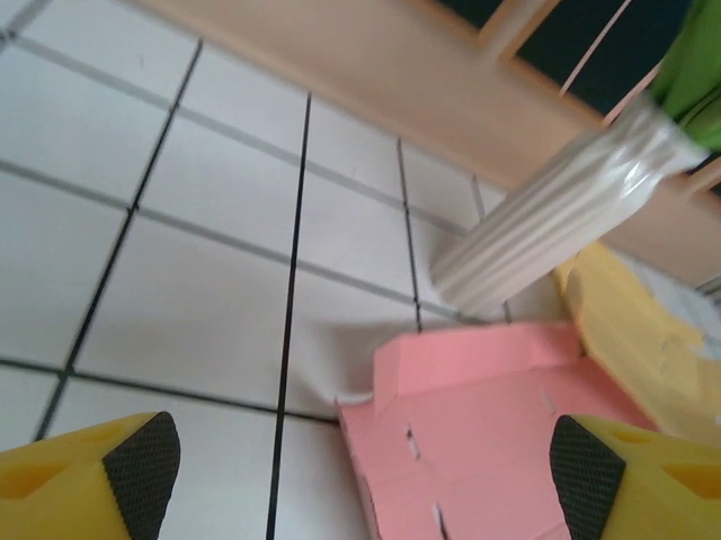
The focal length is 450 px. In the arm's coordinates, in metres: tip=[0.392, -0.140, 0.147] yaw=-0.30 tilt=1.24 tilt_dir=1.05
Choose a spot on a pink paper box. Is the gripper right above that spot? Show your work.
Pink paper box: at (448, 443)
Spot straight below the gripper: (189, 538)
Gap right in the picture ≈ 0.143 m
Gap up in the picture ≈ 0.064 m
Picture right, in the arm's axes = (cos(yaw), sin(yaw)) = (cos(-0.30), sin(-0.30)) = (0.955, -0.296)
Picture up, in the arm's axes = (-sin(yaw), cos(yaw)) = (0.296, 0.955)
Move = gap right * picture right + gap up * picture up = 0.143 * (0.955, -0.296) + 0.064 * (0.296, 0.955) = (0.156, 0.019) m
Goal = tip + move = (0.392, -0.140) + (0.156, 0.019) = (0.548, -0.121) m
Length of the move = sqrt(0.156^2 + 0.019^2) = 0.157 m
Lined up (within 0.02 m)? 0.157 >= 0.02, so no
